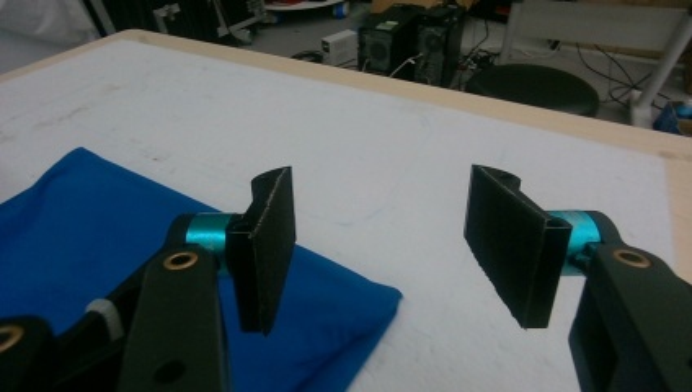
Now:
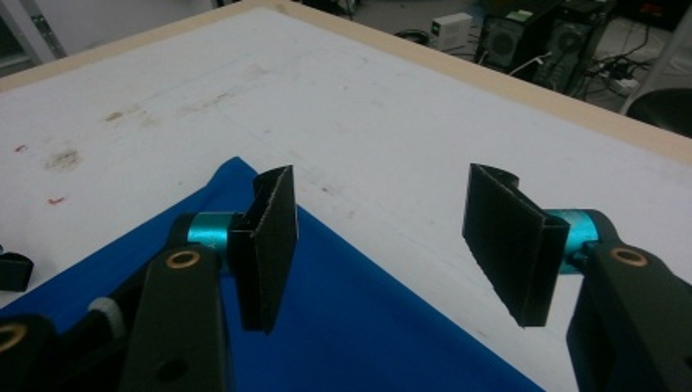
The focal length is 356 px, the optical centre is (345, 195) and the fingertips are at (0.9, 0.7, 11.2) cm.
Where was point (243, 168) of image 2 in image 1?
[87, 154]
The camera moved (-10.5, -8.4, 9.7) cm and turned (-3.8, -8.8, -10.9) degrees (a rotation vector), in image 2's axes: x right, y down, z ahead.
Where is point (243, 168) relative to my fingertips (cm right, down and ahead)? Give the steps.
In image 1: (87, 154)
Lens distortion: small
Corrected for the turn = (87, 154) rotated by (3.8, 8.8, 10.9) degrees = (173, 95)
Parallax in y = 95 - 168 = -73 px
Pixels from centre = 95 - 195 = -100 px
Depth = (focal length * move down - pixels from centre * move ahead) / parallax = (356 * (-8.4) - (-100) * 9.7) / (-73) = (-2990.4 - (-970)) / (-73) = -2020.4 / (-73) = 27.7 cm
Right of the camera = (x - centre x) * depth / focal length = (243 - 345) * 27.7 / 356 = -7.9 cm
Down from the camera = (y - centre y) * depth / focal length = (168 - 195) * 27.7 / 356 = -2.1 cm
From the fingertips = (right, down, depth) - fingertips = (-7.9, -2.1, 27.7) - (0.9, 0.7, 11.2) = (-8.8, -2.8, 16.5) cm
Between the fingers? no
